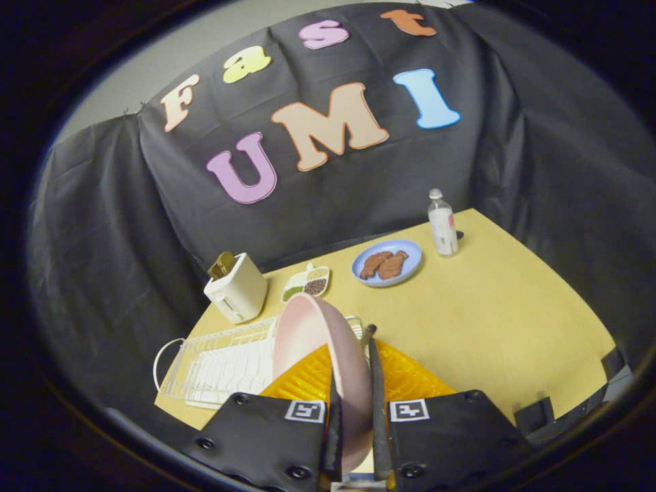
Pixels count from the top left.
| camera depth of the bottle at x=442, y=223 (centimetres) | 47.1 |
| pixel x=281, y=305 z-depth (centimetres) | 64.7 |
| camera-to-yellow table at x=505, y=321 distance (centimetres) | 27.9 |
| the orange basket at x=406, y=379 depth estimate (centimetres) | 8.5 |
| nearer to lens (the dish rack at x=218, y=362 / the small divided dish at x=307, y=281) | dish rack |
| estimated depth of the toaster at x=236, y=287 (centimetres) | 61.0 |
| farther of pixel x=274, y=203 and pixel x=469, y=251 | pixel x=274, y=203 |
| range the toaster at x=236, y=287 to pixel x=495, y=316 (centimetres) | 64.7 |
